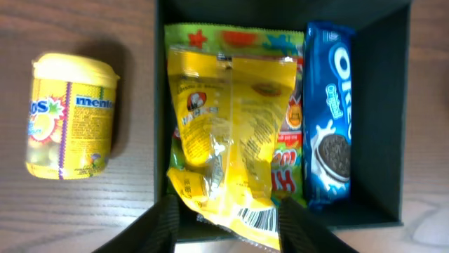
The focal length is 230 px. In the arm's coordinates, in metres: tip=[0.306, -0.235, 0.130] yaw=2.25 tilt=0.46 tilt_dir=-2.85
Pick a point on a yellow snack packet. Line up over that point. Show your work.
Yellow snack packet: pixel (231, 93)
Where the gripper would land: (205, 169)
Error right in the picture ≈ 0.020 m
Error up in the picture ≈ 0.057 m
Picture right, in the arm's axes = (cos(yaw), sin(yaw)) = (cos(2.25), sin(2.25)) = (-0.628, 0.778)
Picture up, in the arm's axes = (-sin(yaw), cos(yaw)) = (-0.778, -0.628)
Move = error right × picture right + error up × picture up = 0.020 × (-0.628, 0.778) + 0.057 × (-0.778, -0.628) = (-0.057, -0.020) m
Goal = tip + move = (0.306, -0.235) + (-0.057, -0.020) = (0.249, -0.255) m
Distance to move = √((-0.057)² + (-0.020)²) = 0.060 m
Lined up before moving (within 0.02 m)? 0.060 ≥ 0.02, so no
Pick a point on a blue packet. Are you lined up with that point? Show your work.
Blue packet: pixel (326, 91)
Where the gripper would land: (205, 169)
Error right in the picture ≈ 0.113 m
Error up in the picture ≈ 0.064 m
Picture right, in the arm's axes = (cos(yaw), sin(yaw)) = (cos(2.25), sin(2.25)) = (-0.628, 0.778)
Picture up, in the arm's axes = (-sin(yaw), cos(yaw)) = (-0.778, -0.628)
Move = error right × picture right + error up × picture up = 0.113 × (-0.628, 0.778) + 0.064 × (-0.778, -0.628) = (-0.121, 0.048) m
Goal = tip + move = (0.306, -0.235) + (-0.121, 0.048) = (0.185, -0.187) m
Distance to move = √((-0.121)² + 0.048²) = 0.130 m
Lined up (within 0.02 m)? 0.130 ≥ 0.02, so no
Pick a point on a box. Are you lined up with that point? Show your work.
Box: pixel (376, 17)
Where the gripper would land: (205, 169)
Error right in the picture ≈ 0.149 m
Error up in the picture ≈ 0.129 m
Picture right, in the arm's axes = (cos(yaw), sin(yaw)) = (cos(2.25), sin(2.25)) = (-0.628, 0.778)
Picture up, in the arm's axes = (-sin(yaw), cos(yaw)) = (-0.778, -0.628)
Move = error right × picture right + error up × picture up = 0.149 × (-0.628, 0.778) + 0.129 × (-0.778, -0.628) = (-0.194, 0.035) m
Goal = tip + move = (0.306, -0.235) + (-0.194, 0.035) = (0.112, -0.200) m
Distance to move = √((-0.194)² + 0.035²) = 0.197 m
Lined up (within 0.02 m)? 0.197 ≥ 0.02, so no
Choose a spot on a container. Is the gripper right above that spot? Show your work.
Container: pixel (72, 102)
Where the gripper would land: (205, 169)
Error right in the picture ≈ -0.096 m
Error up in the picture ≈ 0.047 m
Picture right, in the arm's axes = (cos(yaw), sin(yaw)) = (cos(2.25), sin(2.25)) = (-0.628, 0.778)
Picture up, in the arm's axes = (-sin(yaw), cos(yaw)) = (-0.778, -0.628)
Move = error right × picture right + error up × picture up = -0.096 × (-0.628, 0.778) + 0.047 × (-0.778, -0.628) = (0.024, -0.104) m
Goal = tip + move = (0.306, -0.235) + (0.024, -0.104) = (0.330, -0.339) m
Distance to move = √(0.024² + (-0.104)²) = 0.107 m
Lined up (within 0.02 m)? 0.107 ≥ 0.02, so no
